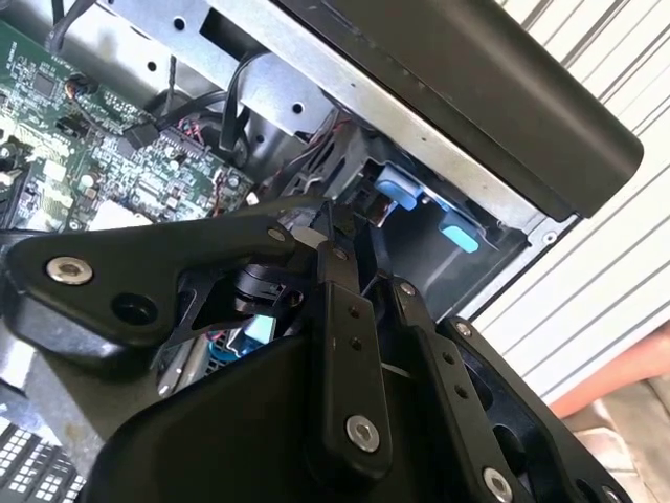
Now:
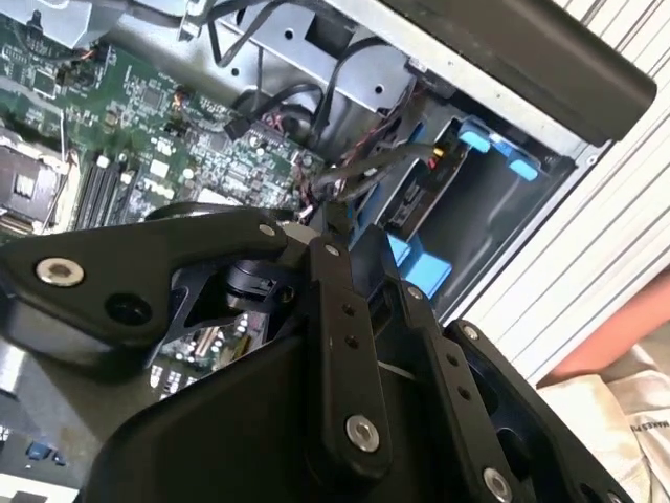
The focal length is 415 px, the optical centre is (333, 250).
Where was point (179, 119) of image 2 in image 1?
[78, 115]
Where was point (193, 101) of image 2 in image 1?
[95, 95]
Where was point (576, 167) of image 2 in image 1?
[529, 244]
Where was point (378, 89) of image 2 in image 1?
[296, 108]
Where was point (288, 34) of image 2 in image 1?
[178, 23]
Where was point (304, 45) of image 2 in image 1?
[199, 40]
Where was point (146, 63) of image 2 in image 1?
[35, 42]
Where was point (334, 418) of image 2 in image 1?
on the gripper
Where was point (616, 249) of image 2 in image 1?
[588, 315]
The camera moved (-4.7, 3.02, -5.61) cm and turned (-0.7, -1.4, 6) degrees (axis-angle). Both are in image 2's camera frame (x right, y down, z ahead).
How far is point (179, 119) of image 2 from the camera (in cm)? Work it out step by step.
In image 1: (78, 115)
Lens distortion: small
Without the rotation = (78, 115) rotated by (0.7, 1.4, -6) degrees = (78, 138)
Shift in x = 78 - 179 = -101 px
Pixels from centre = 78 - 333 = -255 px
Depth = (focal length * move right - pixels from centre * move ahead) / shift = (415 * (-4.7) - (-255) * (-5.61)) / (-101) = (-1950.5 - 1430.55) / (-101) = -3381.05 / (-101) = 33.5 cm
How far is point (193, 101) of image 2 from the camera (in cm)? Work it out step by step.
In image 1: (95, 95)
Lens distortion: small
Without the rotation = (95, 95) rotated by (0.7, 1.4, -6) degrees = (92, 116)
Shift in x = 92 - 193 = -101 px
Pixels from centre = 92 - 333 = -241 px
Depth = (focal length * move right - pixels from centre * move ahead) / shift = (415 * (-4.7) - (-241) * (-5.61)) / (-101) = (-1950.5 - 1352.01) / (-101) = -3302.51 / (-101) = 32.7 cm
